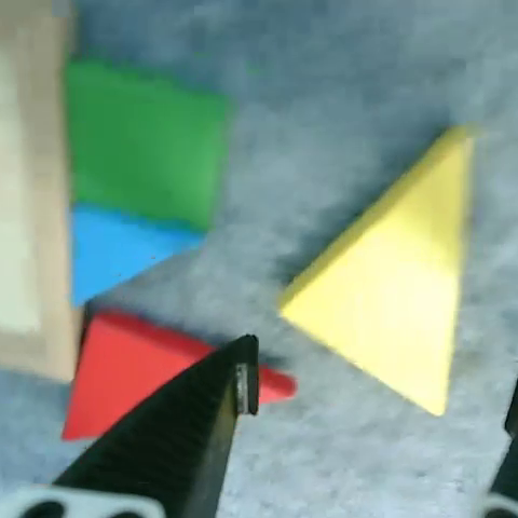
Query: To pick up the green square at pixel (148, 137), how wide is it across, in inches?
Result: 1.4 in
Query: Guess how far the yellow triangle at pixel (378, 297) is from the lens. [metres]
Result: 0.131 m
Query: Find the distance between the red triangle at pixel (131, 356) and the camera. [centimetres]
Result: 15.5 cm
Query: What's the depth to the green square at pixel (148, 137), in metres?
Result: 0.112 m
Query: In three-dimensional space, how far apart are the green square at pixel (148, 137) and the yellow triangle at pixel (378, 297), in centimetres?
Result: 7.1 cm
